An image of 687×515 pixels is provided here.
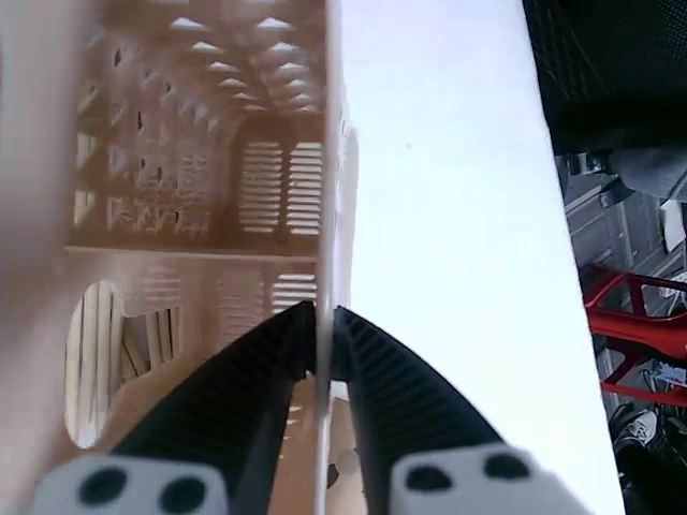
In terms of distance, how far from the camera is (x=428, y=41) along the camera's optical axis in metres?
0.352

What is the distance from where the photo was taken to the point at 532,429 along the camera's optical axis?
16.74 inches

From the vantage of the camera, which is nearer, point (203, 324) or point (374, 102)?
point (203, 324)

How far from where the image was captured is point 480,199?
0.382 m

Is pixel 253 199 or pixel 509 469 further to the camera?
pixel 253 199

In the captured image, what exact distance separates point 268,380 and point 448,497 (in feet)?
0.146

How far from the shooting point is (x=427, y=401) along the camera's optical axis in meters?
0.096

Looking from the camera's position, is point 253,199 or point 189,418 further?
point 253,199

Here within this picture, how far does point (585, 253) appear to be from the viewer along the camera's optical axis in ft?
5.499

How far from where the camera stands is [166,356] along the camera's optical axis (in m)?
0.243

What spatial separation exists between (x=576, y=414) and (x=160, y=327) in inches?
15.60

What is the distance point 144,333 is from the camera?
0.789 feet

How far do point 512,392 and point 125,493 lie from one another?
390 mm

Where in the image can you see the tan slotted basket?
[192,161]

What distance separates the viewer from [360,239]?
0.323 m

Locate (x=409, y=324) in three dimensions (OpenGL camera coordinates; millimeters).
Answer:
(51, -53, -348)

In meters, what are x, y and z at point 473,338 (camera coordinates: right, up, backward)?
(0.107, -0.069, -0.383)

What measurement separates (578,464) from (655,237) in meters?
1.795
